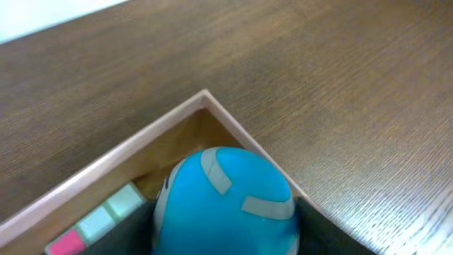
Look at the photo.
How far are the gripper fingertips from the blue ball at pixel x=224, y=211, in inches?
My estimate: 0.8 in.
